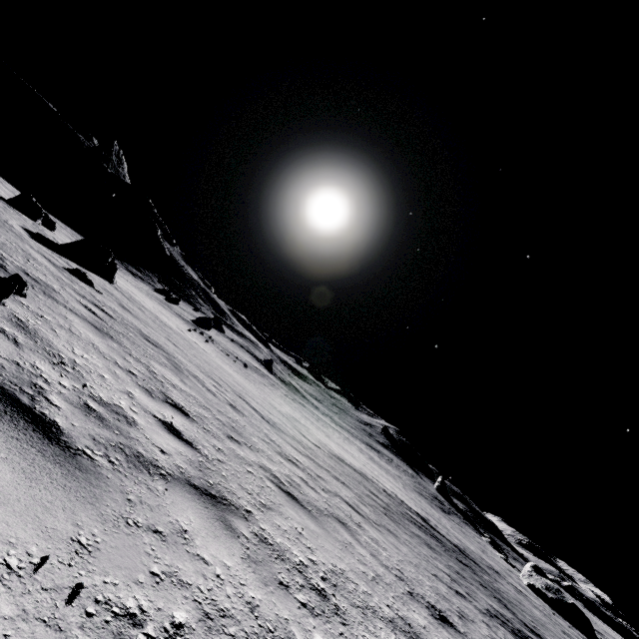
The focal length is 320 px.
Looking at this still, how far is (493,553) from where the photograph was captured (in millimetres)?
39781

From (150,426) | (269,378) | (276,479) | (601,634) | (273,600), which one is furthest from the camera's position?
(601,634)

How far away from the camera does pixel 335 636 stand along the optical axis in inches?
102

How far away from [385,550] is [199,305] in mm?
52833

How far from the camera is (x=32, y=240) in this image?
29.9 ft

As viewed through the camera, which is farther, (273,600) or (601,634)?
(601,634)

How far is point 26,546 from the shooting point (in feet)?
4.60

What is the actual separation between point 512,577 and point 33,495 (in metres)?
42.5

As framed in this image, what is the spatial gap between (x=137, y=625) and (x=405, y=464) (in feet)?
257

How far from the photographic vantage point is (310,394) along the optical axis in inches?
2813

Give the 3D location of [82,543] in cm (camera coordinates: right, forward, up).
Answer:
(-121, 163, -114)

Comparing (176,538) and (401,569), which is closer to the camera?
(176,538)

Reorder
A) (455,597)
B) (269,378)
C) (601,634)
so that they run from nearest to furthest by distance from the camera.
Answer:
1. (455,597)
2. (269,378)
3. (601,634)

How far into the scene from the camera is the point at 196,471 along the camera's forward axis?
134 inches

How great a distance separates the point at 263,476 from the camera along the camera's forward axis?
509 cm

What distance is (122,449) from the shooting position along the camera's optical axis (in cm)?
270

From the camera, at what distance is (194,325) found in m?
28.3

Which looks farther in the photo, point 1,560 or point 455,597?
point 455,597

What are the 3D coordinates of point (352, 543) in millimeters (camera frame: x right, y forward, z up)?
(577, 5512, -3867)

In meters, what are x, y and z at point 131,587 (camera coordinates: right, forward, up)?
(-0.95, 1.61, -1.35)

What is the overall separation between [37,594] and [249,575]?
1580 mm

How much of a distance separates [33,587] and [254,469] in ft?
13.2

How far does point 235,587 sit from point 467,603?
9.29 meters
